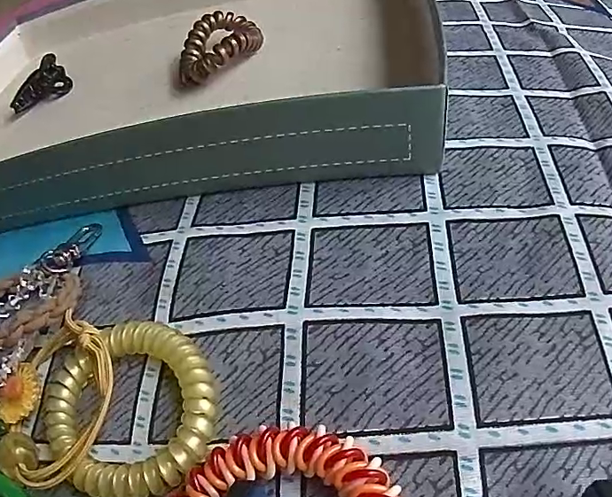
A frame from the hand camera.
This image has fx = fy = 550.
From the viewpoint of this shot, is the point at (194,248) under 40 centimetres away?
Yes
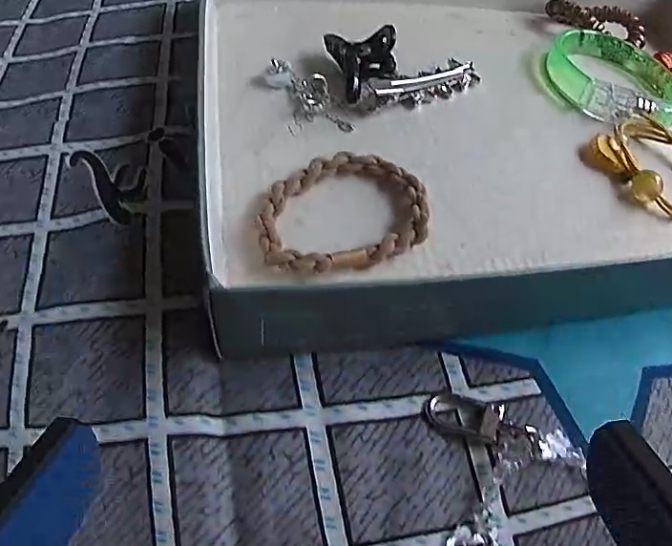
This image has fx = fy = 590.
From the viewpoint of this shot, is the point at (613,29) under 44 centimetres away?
Yes
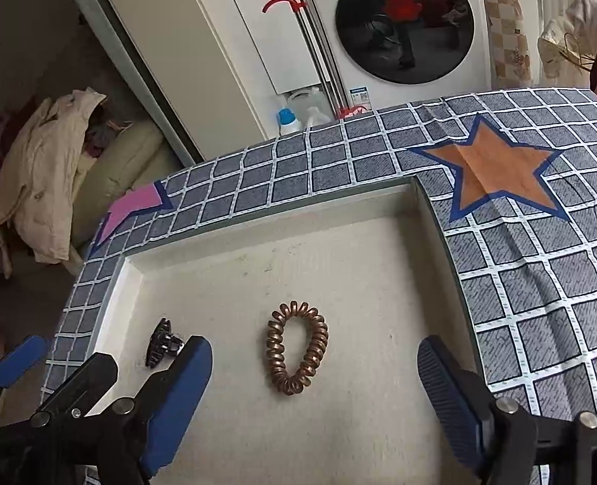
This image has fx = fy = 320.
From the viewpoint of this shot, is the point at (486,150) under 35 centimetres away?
Yes
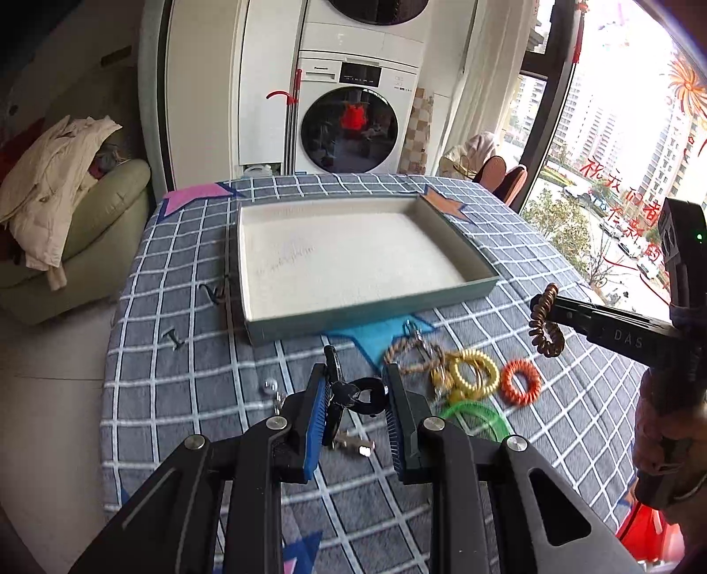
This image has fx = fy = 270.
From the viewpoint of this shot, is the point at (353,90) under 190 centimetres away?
Yes
